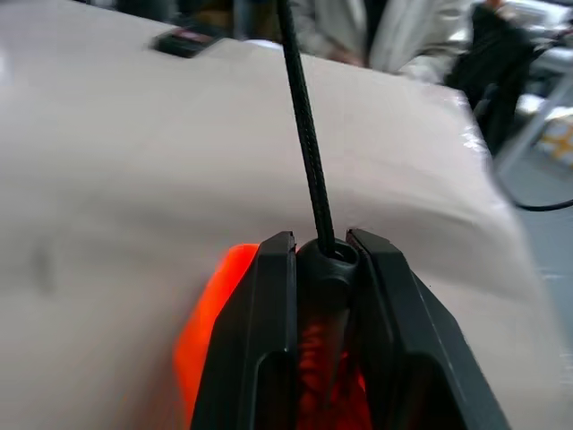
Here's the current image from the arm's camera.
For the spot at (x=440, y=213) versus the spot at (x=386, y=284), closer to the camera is the spot at (x=386, y=284).
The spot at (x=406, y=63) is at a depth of 86.5 centimeters.
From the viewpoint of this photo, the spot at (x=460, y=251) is 29.5 centimeters away.
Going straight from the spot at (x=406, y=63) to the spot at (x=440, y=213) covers 67.2 centimeters.
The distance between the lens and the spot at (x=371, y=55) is 87.4 centimeters.
